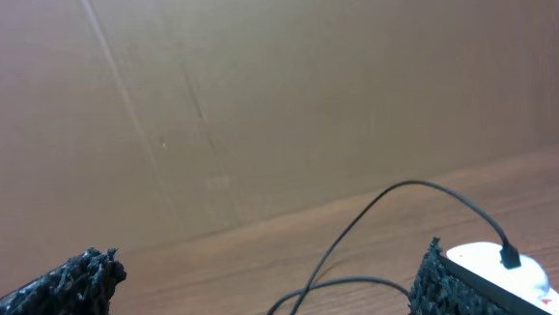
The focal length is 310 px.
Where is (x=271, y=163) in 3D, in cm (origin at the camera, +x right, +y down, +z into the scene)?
(-1.7, 1.3, 65.3)

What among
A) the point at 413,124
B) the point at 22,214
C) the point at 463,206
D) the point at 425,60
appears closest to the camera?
the point at 463,206

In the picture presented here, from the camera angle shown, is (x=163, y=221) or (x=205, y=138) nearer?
(x=205, y=138)

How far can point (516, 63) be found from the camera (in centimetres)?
57.3

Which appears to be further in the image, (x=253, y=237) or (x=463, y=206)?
(x=253, y=237)

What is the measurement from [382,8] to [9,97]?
770 millimetres

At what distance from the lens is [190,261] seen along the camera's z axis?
0.620m

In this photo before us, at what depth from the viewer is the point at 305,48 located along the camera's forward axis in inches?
22.88

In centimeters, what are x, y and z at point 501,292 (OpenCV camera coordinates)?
(4.8, 2.9, 6.9)

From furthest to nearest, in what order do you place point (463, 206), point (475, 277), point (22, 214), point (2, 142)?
point (22, 214)
point (2, 142)
point (463, 206)
point (475, 277)

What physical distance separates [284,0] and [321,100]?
194mm

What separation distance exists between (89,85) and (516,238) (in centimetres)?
76.9

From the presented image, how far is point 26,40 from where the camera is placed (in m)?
0.597

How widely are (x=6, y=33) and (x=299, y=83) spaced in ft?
1.945

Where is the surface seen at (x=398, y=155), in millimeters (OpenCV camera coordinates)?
(237, -5, 635)

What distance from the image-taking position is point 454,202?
0.534 meters

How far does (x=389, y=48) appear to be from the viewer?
1.885 feet

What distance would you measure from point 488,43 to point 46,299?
693mm

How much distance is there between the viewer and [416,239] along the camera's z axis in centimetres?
47.9

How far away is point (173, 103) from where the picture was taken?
2.049 ft

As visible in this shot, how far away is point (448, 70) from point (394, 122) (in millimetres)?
132

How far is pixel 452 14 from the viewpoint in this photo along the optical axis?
0.551 m

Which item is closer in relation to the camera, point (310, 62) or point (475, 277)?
point (475, 277)
